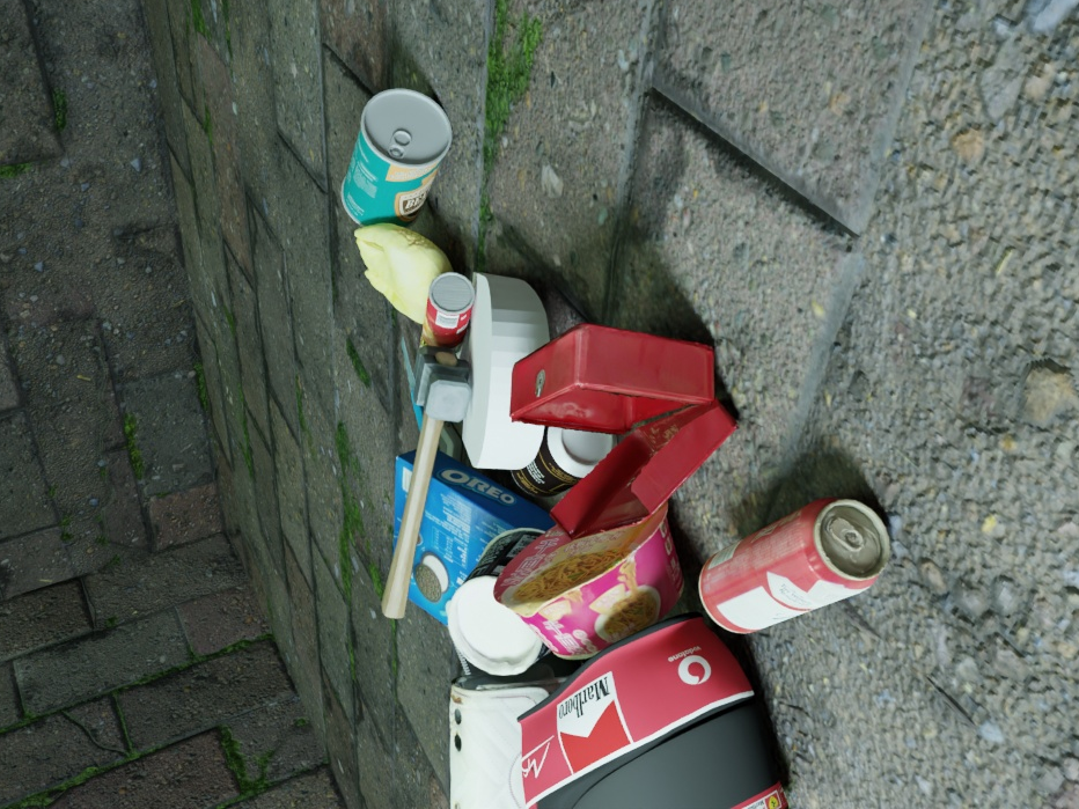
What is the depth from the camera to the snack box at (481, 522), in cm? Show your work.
Edges: (441, 452), (441, 623)
True span across the line of sight ≈ 20.5 cm
Span in the image = 623 - 452 = 171 px
Focal length ≈ 1060 px
Distance = focal length * true span / span in the image = 1060 * 20.5 / 171 = 127.1 cm
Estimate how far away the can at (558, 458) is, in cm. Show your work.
Edges: (513, 482), (615, 438)
True span across the line of sight ≈ 11.0 cm
Span in the image = sqrt((615 - 513)^2 + (482 - 438)^2) = 111 px
Distance = focal length * true span / span in the image = 1060 * 11.0 / 111 = 105.0 cm
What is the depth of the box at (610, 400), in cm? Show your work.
Edges: (520, 422), (704, 344)
True span across the line of sight ≈ 16.3 cm
Span in the image = sqrt((704 - 520)^2 + (422 - 344)^2) = 200 px
Distance = focal length * true span / span in the image = 1060 * 16.3 / 200 = 86.4 cm
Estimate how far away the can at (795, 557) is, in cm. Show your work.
Edges: (706, 611), (884, 522)
True span across the line of sight ≈ 14.3 cm
Span in the image = sqrt((884 - 706)^2 + (611 - 522)^2) = 199 px
Distance = focal length * true span / span in the image = 1060 * 14.3 / 199 = 76.2 cm
